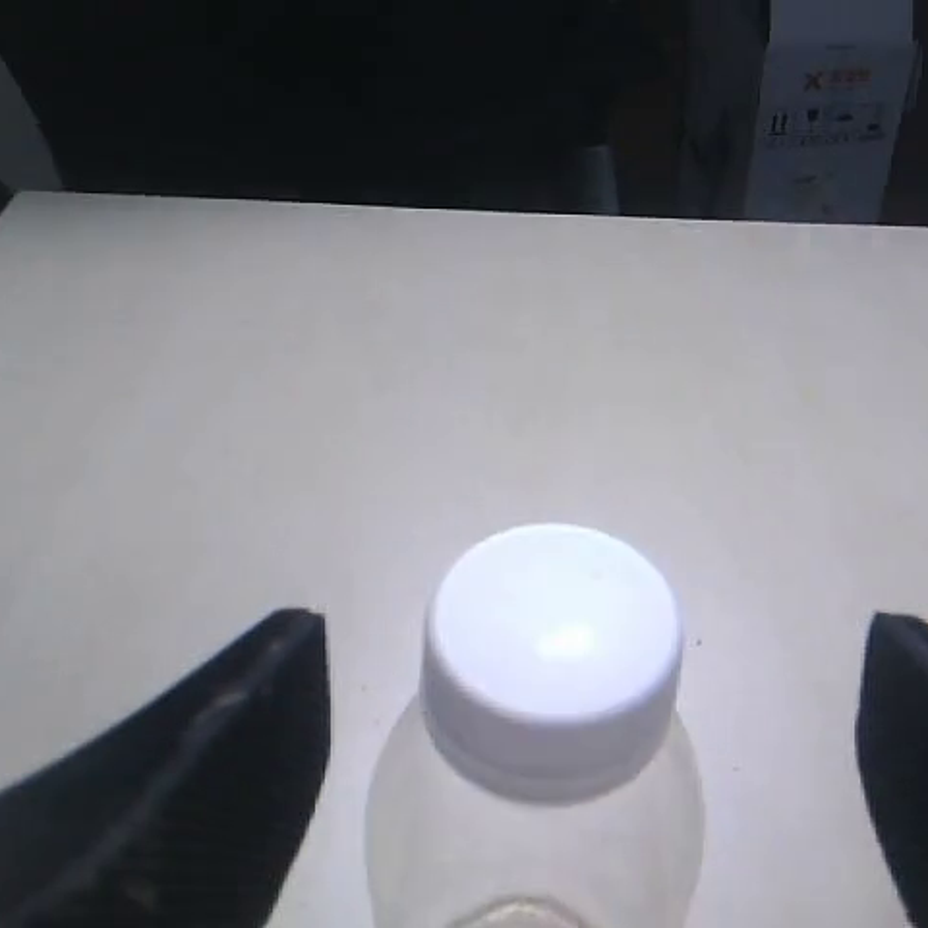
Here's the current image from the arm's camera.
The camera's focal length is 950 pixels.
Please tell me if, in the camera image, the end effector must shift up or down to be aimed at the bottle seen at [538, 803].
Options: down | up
down
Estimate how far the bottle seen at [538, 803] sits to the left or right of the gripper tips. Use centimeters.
Left by 0.9 centimetres.
